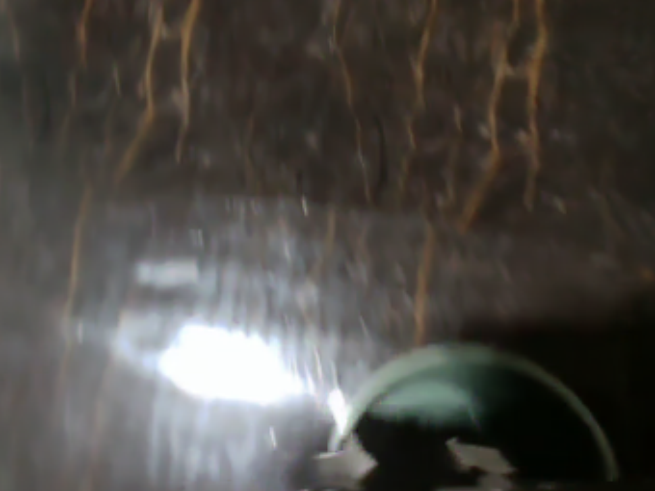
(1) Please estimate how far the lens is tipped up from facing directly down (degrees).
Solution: about 8°
